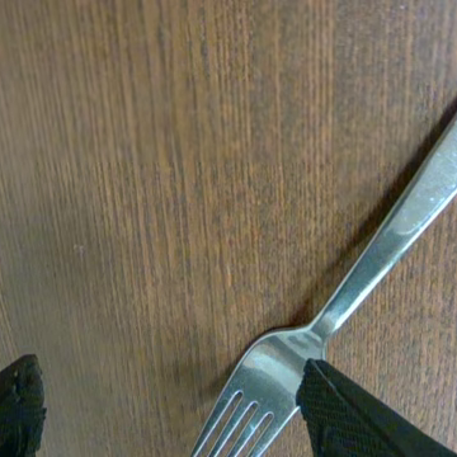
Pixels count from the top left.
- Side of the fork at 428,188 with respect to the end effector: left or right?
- Right, no doubt.
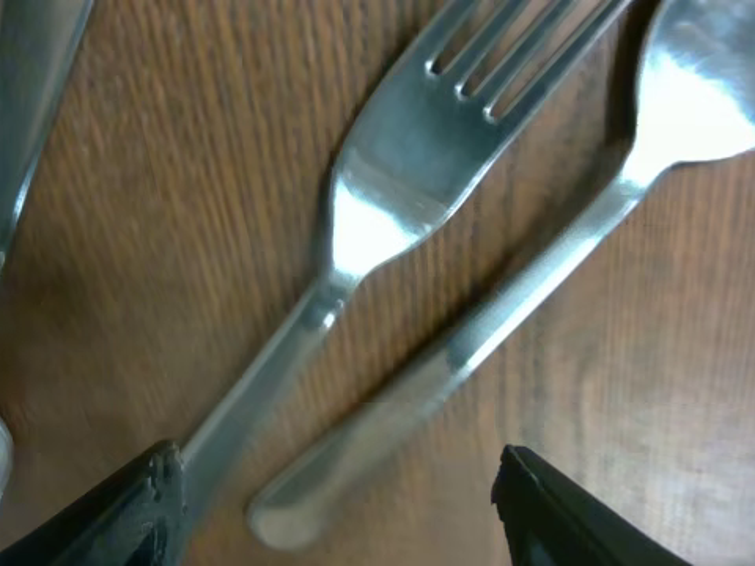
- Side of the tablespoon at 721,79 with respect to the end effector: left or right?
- Right, no doubt.
